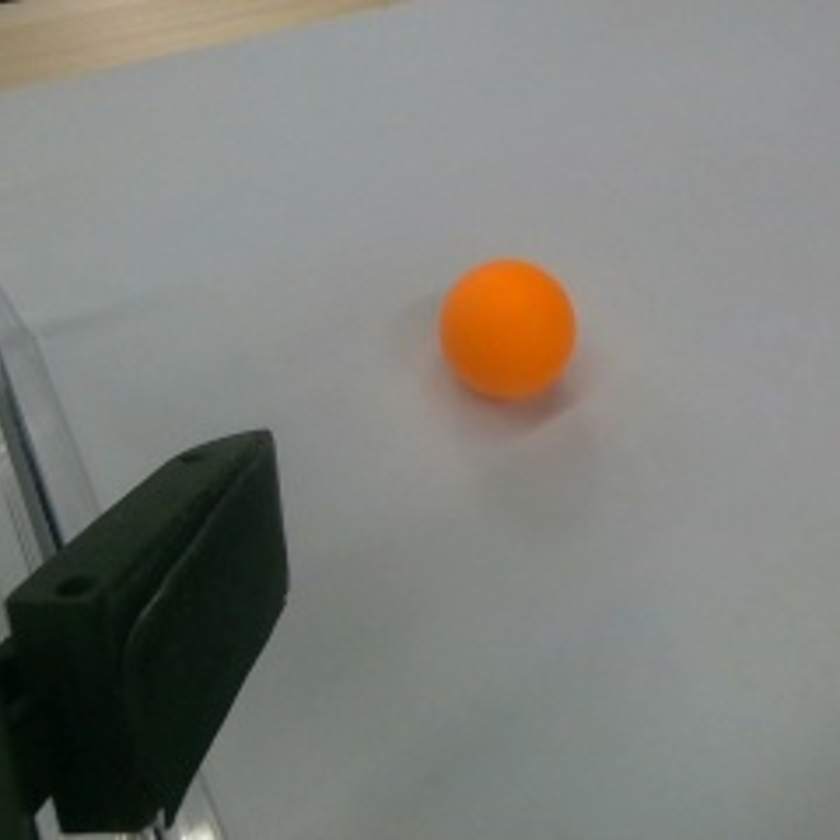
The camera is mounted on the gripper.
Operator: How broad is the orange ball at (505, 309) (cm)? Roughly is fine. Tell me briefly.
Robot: Width-wise, the orange ball at (505, 309) comes in at 4 cm.
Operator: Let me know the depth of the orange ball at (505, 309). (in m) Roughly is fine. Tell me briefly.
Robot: Relative to the camera, the orange ball at (505, 309) sits at a depth of 0.21 m.
